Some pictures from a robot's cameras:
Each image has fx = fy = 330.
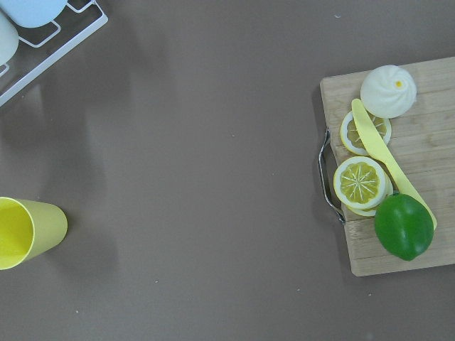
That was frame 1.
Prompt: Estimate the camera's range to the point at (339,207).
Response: 0.400 meters.

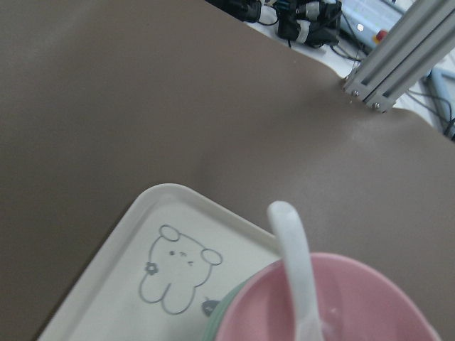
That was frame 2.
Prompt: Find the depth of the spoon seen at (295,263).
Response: 0.194 meters.

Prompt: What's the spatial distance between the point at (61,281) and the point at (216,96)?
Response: 0.244 meters.

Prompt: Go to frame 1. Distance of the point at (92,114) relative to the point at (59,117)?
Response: 0.045 meters.

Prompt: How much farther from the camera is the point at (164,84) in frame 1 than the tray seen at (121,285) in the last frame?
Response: 0.162 meters.

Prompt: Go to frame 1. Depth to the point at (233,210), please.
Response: 0.411 meters.

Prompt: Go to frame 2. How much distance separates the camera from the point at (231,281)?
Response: 0.291 meters.

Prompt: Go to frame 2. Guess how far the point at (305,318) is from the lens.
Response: 0.208 meters.

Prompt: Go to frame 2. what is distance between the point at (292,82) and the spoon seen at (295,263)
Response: 0.287 meters.

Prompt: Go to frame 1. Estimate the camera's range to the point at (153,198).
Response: 0.420 meters.

